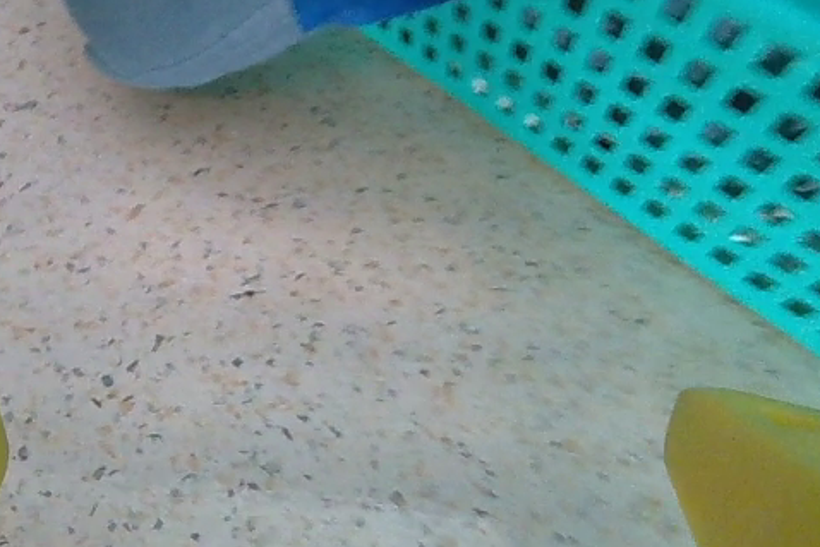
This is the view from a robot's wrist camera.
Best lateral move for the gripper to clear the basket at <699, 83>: left.
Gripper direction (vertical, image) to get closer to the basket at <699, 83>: up.
